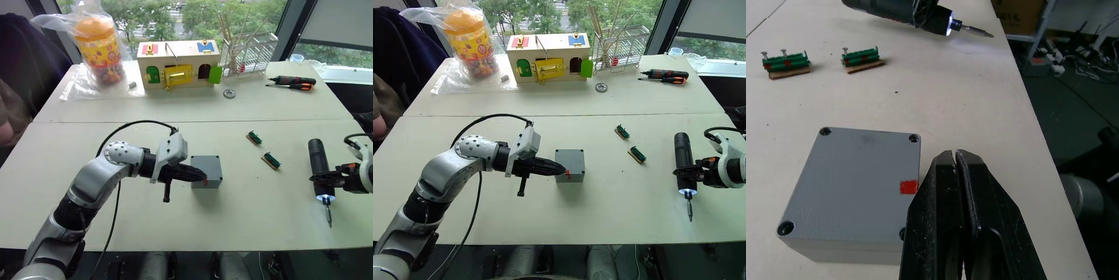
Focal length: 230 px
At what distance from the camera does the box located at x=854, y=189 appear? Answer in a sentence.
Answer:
That's 5 in.
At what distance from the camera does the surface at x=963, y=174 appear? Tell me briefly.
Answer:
Maybe 3 in.
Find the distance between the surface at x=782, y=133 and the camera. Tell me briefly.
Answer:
9 in from the camera.
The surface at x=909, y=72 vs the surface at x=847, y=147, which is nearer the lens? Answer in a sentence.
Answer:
Pretty sure it's the surface at x=847, y=147.
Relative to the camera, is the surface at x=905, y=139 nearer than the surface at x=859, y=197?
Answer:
No
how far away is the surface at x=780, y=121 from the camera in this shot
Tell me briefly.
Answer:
Estimated at 9 in.
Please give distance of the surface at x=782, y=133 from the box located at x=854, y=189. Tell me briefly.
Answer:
Approximately 5 in.
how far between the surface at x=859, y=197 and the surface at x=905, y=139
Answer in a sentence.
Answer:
My estimate is 2 in.
